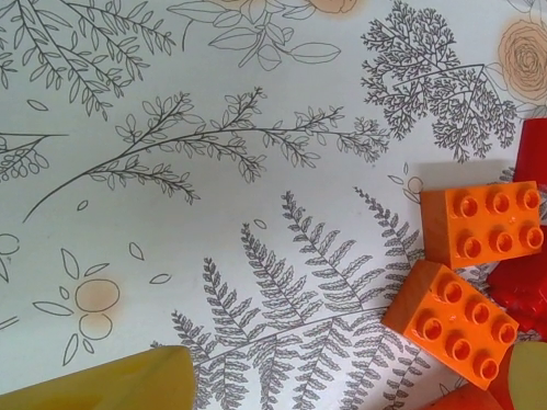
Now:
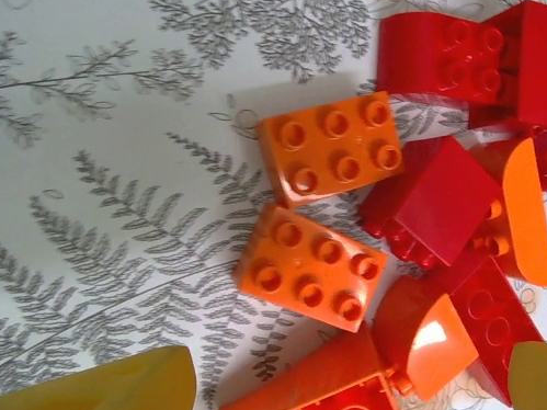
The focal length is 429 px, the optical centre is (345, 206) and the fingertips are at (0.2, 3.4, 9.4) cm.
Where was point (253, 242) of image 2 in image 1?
[411, 293]
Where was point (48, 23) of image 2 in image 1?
[286, 84]
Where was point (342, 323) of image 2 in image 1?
[476, 380]
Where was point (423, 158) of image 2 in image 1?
out of view
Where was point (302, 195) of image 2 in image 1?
[465, 259]
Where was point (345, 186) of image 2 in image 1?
[499, 257]
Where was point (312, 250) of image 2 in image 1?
[466, 309]
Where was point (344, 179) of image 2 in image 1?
[500, 251]
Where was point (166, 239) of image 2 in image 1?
[336, 278]
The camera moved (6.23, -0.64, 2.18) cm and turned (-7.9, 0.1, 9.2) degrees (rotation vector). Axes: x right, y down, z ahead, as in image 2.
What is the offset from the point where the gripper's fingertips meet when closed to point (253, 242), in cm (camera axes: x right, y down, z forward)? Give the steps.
In image 1: (411, 293)
Lens distortion: small
Without the rotation = (411, 293) rotated by (7.9, -0.1, -9.2) degrees = (417, 222)
Shift in x = 417 − 253 = 164 px
Pixels from centre = 417 − 345 = 72 px
Depth = (focal length × move right − pixels from centre × move ahead) / shift = (429 × 6.23 − 72 × 2.18) / 164 = (2672.67 − 156.96) / 164 = 2515.71 / 164 = 15.3 cm
Right of the camera = (x − centre x) × depth / focal length = (253 − 345) × 15.3 / 429 = -3.3 cm
Down from the camera = (y − centre y) × depth / focal length = (242 − 206) × 15.3 / 429 = 1.3 cm
From the fingertips = (right, down, depth) − fingertips = (-3.3, 1.3, 15.3) − (0.2, 3.4, 9.4) = (-3.5, -2.1, 5.9) cm
If I closed now, would that point be between the fingertips? no
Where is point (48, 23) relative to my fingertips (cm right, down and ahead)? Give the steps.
In image 1: (286, 84)
Lens distortion: small
Without the rotation = (286, 84) rotated by (7.9, -0.1, -9.2) degrees = (258, 29)
Shift in x = 258 − 48 = 210 px
Pixels from centre = 258 − 345 = -87 px
Depth = (focal length × move right − pixels from centre × move ahead) / shift = (429 × 6.23 − (-87) × 2.18) / 210 = (2672.67 − (-189.66)) / 210 = 2862.33 / 210 = 13.6 cm
Right of the camera ≈ -9.6 cm
Down from the camera ≈ -5.9 cm
From the fingertips = (right, down, depth) − fingertips = (-9.6, -5.9, 13.6) − (0.2, 3.4, 9.4) = (-9.8, -9.3, 4.2) cm
If I closed now, would that point be between the fingertips? no
